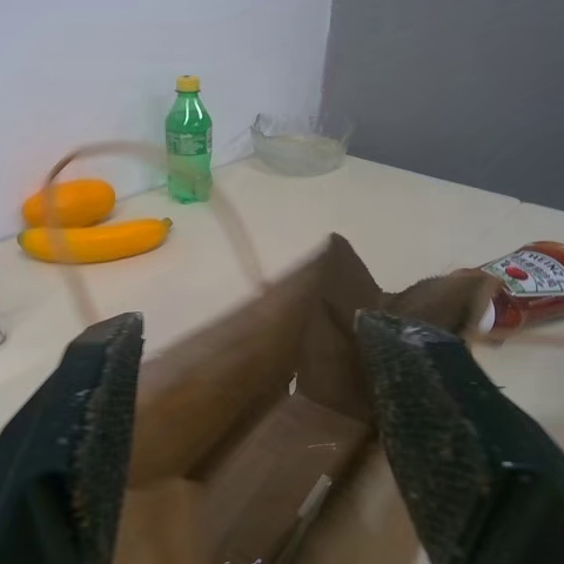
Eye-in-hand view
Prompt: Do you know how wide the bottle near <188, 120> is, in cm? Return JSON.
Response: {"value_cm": 5.8}

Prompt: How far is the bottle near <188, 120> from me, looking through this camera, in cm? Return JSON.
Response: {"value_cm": 59.0}

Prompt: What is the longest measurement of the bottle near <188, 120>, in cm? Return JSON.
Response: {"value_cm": 16.6}

